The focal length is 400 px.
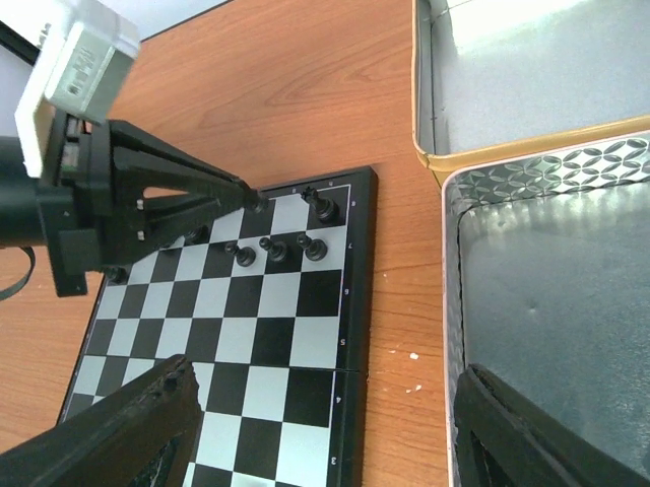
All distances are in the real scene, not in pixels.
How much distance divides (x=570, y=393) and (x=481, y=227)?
0.324ft

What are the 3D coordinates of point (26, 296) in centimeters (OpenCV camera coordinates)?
(-36.3, 6.7, 47.8)

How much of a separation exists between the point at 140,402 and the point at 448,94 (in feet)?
0.950

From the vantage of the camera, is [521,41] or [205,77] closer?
[521,41]

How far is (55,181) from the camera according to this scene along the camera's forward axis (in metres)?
0.170

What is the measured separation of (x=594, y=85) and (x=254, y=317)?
26.5 centimetres

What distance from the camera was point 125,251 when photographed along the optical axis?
0.219 metres

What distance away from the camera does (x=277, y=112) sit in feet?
1.256

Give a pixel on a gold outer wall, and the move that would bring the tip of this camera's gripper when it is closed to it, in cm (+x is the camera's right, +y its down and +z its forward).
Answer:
(548, 144), offset (10.7, -7.9, 9.4)

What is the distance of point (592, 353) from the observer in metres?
0.191

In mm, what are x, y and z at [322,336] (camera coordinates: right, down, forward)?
(-1, 59, 250)

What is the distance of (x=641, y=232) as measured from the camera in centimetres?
20.0

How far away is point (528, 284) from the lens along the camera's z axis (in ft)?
0.709

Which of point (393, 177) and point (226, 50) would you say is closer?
point (393, 177)

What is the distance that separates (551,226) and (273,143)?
0.243 m

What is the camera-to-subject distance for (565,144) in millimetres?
188

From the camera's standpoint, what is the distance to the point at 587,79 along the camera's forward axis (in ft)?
0.807

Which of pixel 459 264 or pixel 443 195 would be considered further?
pixel 459 264
